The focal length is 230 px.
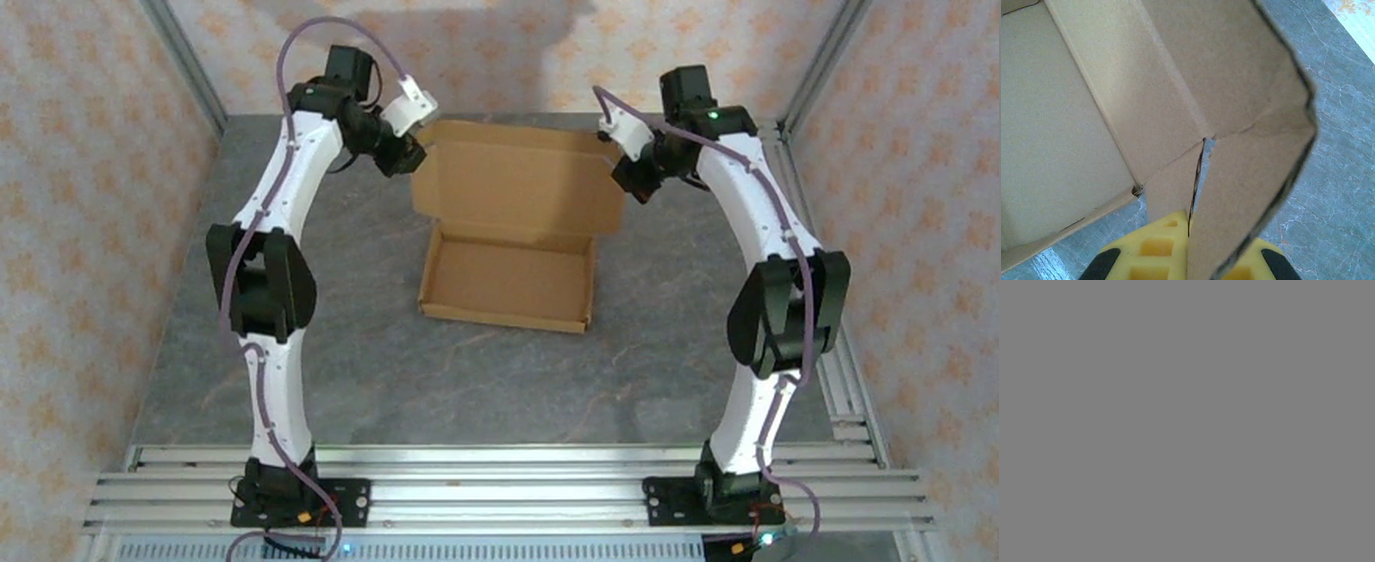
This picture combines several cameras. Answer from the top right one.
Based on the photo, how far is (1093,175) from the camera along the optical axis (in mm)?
262

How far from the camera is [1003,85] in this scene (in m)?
0.267

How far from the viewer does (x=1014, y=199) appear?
0.832ft

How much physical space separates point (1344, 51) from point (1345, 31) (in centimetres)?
3.1

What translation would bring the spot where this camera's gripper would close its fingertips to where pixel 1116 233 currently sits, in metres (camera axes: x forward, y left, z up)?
(0.166, 0.084, -0.074)

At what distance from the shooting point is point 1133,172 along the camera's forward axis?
26.7 centimetres

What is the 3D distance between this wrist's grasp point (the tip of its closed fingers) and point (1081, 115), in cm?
22.8

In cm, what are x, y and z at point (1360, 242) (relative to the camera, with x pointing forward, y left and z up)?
(28.4, -21.3, -13.1)

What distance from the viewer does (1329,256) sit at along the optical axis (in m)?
0.278

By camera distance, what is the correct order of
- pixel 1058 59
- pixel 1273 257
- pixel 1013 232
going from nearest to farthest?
pixel 1273 257
pixel 1013 232
pixel 1058 59

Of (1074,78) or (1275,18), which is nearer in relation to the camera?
(1074,78)

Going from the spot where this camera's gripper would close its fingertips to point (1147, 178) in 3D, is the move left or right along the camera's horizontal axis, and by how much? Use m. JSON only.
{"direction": "left", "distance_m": 0.048}

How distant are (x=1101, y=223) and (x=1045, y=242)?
0.185ft

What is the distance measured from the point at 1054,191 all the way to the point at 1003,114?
4.26 inches

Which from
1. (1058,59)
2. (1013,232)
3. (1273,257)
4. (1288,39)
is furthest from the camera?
(1288,39)

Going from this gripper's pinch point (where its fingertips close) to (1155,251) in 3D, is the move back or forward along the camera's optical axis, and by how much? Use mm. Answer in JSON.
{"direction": "back", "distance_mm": 21}

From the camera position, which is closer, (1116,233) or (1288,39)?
(1116,233)

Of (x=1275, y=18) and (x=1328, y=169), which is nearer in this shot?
(x=1328, y=169)

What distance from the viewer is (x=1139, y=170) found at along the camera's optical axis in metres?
0.259

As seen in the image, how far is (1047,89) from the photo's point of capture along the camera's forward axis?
271 millimetres

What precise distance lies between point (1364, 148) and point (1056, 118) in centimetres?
39.3

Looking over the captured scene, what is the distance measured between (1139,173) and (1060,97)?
0.131 metres

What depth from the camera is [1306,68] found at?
311 mm

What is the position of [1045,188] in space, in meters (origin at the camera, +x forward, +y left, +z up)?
(0.256, 0.164, -0.057)

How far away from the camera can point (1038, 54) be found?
0.905 feet

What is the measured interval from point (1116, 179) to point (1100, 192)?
23mm

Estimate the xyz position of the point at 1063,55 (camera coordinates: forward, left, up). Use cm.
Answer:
(27.8, 15.6, 10.2)
